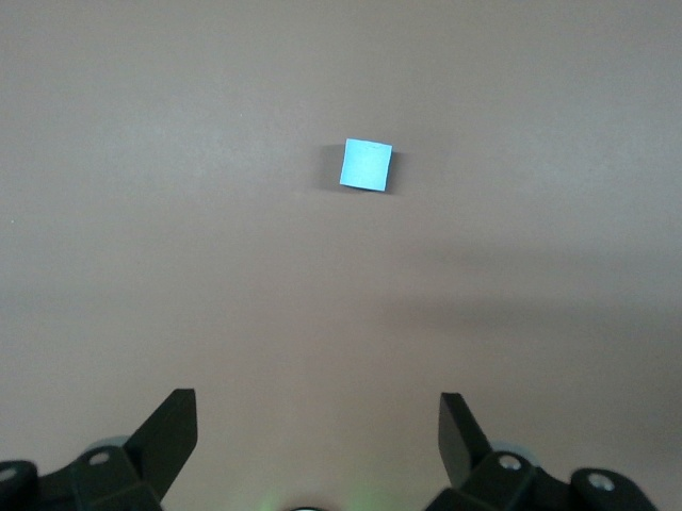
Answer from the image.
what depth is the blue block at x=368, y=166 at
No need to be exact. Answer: 21 inches
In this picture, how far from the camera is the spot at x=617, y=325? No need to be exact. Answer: 25 inches
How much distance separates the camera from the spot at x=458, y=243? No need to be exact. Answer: 24 inches
